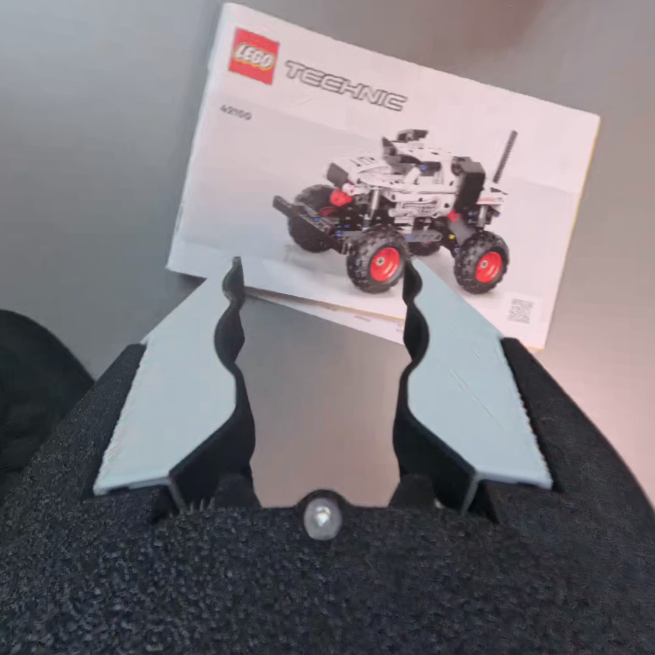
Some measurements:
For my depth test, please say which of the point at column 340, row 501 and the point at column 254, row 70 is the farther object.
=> point at column 254, row 70
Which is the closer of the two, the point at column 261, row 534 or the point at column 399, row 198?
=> point at column 261, row 534
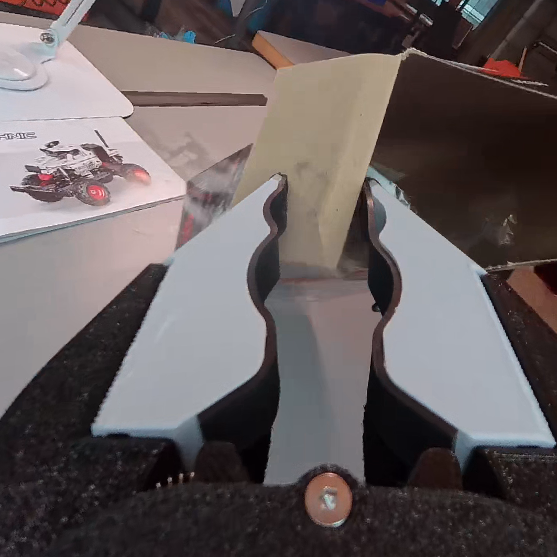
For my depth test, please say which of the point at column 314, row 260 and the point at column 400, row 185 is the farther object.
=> point at column 400, row 185
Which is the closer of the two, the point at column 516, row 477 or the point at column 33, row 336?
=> point at column 516, row 477
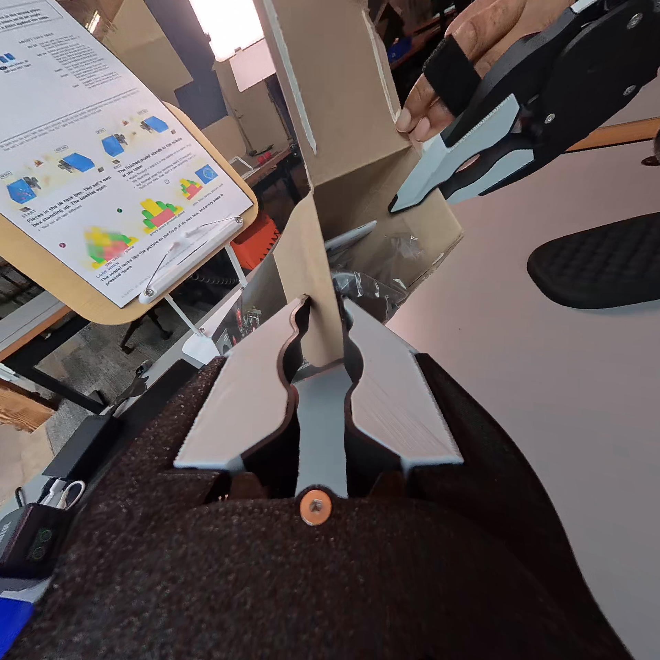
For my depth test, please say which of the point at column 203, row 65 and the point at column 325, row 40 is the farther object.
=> point at column 203, row 65
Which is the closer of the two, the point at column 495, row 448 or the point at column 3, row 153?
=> point at column 495, row 448
